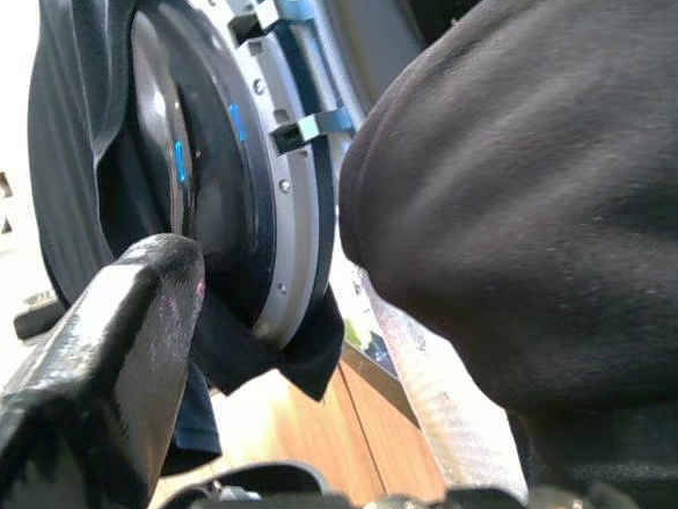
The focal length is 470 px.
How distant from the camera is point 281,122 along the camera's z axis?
33.2 centimetres

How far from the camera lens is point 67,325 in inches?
2.48

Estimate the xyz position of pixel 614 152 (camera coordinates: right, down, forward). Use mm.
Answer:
(38, -14, 66)

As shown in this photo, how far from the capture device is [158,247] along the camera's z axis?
0.083m

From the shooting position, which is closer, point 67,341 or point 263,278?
point 67,341

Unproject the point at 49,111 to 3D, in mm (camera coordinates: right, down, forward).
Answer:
(-246, -121, 394)

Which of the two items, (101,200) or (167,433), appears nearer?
(167,433)

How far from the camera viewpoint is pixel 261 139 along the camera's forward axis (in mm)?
343

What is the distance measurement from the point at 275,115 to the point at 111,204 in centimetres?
14.8

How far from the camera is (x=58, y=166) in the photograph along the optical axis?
1.336 ft

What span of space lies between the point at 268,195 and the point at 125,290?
30.0cm

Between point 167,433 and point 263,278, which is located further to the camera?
point 263,278

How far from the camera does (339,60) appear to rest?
32.2 cm

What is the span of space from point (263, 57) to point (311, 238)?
13.3cm

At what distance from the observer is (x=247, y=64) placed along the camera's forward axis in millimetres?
327

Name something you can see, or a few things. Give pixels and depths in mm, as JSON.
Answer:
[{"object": "garment", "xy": [518, 215], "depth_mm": 75}]

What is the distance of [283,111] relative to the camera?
332mm

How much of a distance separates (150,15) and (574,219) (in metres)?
0.363
